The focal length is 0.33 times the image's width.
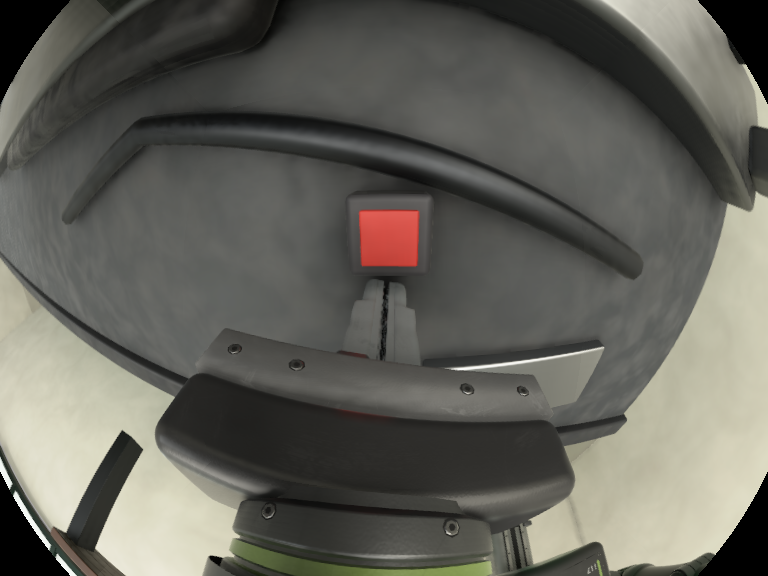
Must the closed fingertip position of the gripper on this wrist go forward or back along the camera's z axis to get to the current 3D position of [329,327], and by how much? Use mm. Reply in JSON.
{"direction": "forward", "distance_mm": 23}

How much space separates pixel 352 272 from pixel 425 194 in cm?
5.6

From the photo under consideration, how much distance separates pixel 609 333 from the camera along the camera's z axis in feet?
0.60

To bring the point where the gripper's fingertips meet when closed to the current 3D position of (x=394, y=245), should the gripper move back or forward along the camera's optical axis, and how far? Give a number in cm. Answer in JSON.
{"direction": "back", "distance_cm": 3.7}

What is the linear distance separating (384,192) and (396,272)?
0.140 ft

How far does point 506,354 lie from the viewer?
189mm

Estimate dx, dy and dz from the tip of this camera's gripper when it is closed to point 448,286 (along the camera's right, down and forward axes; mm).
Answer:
(43, -5, 4)

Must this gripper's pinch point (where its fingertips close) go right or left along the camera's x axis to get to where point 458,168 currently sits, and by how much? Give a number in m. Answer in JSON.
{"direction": "right", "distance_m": 0.037}

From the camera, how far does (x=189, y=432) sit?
39mm

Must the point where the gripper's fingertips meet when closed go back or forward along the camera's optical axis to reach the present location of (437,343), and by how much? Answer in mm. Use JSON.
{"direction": "forward", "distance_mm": 26}

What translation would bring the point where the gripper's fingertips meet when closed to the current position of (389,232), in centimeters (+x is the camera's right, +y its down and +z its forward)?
(0.3, -3.2, -4.0)

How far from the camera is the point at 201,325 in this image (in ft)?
0.64

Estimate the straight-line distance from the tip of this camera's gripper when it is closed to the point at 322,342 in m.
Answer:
0.07

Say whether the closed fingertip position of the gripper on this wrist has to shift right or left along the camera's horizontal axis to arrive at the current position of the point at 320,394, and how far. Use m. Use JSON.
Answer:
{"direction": "left", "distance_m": 0.016}

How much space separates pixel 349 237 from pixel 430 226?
4.2 cm

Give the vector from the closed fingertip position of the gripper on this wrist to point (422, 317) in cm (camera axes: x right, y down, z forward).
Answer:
(2.7, 1.7, 1.6)

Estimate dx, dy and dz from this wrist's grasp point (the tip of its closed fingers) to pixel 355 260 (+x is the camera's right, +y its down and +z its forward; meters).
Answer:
(-0.015, -0.019, -0.029)

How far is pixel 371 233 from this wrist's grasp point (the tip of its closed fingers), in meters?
0.05

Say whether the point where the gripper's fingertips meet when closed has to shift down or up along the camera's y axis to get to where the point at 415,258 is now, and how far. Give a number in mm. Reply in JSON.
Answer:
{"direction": "up", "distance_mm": 19}

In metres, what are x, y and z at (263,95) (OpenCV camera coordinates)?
(-0.074, -0.118, 0.114)
